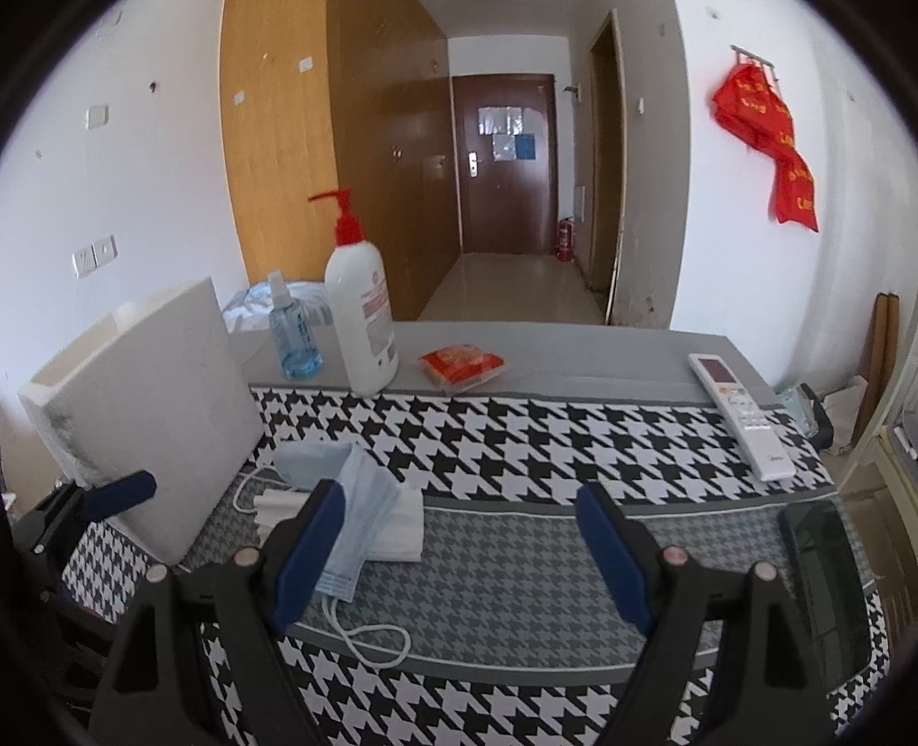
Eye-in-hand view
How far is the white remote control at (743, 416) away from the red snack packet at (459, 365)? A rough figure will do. 28 centimetres.
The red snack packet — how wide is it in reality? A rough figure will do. 7 centimetres.
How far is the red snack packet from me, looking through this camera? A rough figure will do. 33 centimetres.
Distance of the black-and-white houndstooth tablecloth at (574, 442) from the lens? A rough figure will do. 27 centimetres.
